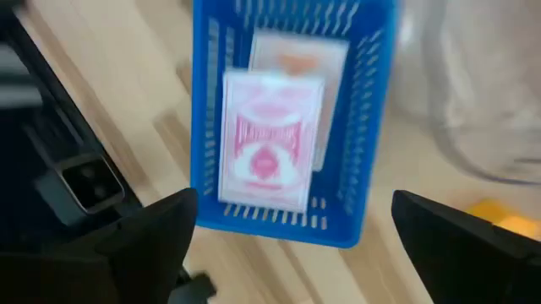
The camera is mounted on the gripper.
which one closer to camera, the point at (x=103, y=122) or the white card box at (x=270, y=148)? the white card box at (x=270, y=148)
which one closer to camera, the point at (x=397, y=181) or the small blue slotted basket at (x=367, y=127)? the small blue slotted basket at (x=367, y=127)
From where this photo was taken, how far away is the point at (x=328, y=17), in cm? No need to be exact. 17 centimetres
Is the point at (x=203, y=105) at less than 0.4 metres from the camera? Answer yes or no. yes
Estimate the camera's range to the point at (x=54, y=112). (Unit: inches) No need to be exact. 10 inches
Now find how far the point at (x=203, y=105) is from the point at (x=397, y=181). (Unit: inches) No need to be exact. 6 inches
